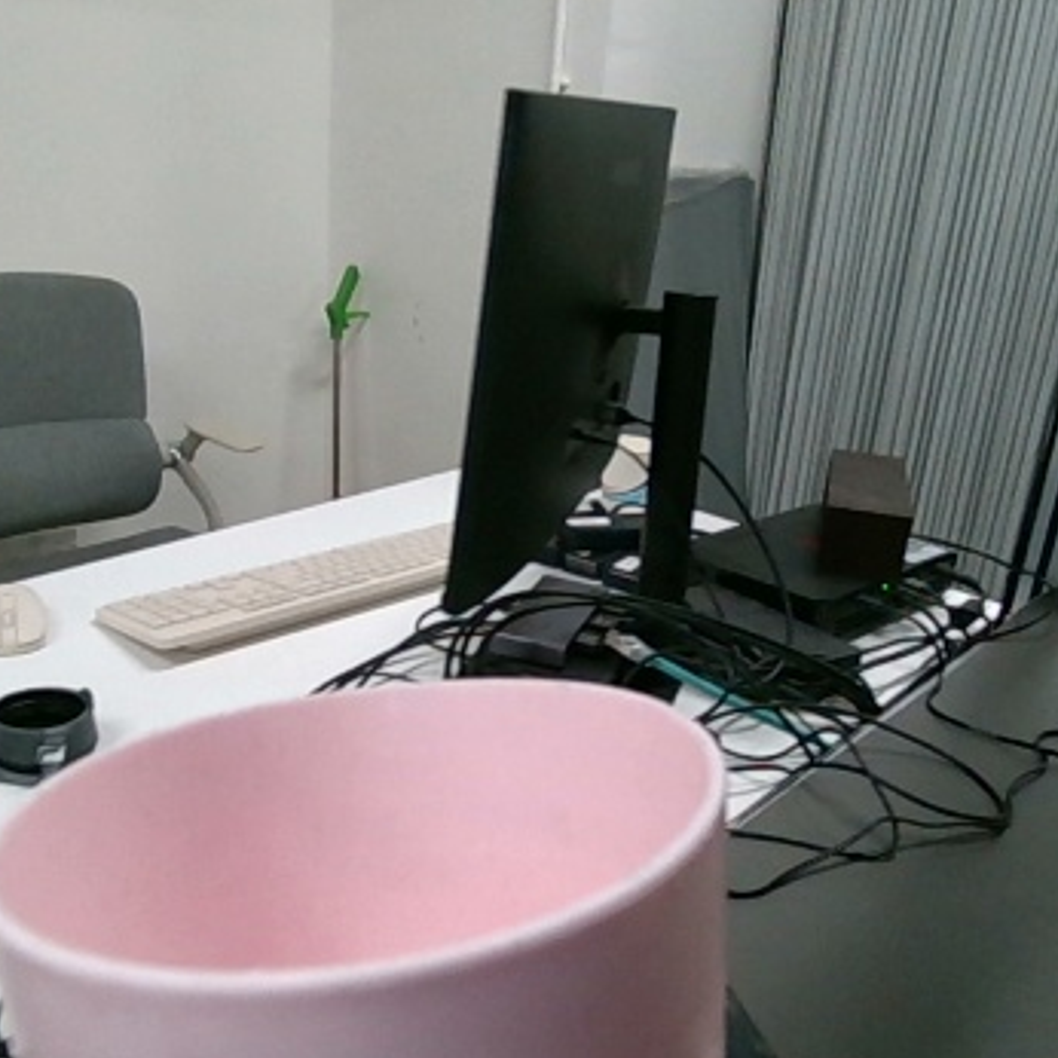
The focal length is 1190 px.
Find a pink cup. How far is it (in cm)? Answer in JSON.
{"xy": [224, 983], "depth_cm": 8.4}
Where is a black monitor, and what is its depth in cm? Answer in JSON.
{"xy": [585, 163], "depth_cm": 78.2}
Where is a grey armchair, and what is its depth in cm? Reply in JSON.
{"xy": [13, 368], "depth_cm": 198.8}
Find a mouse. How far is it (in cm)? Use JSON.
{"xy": [7, 622], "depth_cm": 101.9}
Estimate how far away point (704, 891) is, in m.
0.104
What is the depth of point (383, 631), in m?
1.096
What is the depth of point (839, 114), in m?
2.380
